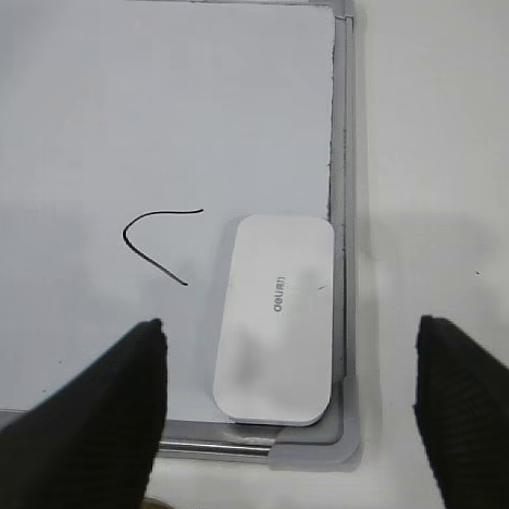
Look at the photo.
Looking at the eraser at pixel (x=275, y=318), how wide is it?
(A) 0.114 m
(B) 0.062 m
(B) 0.062 m
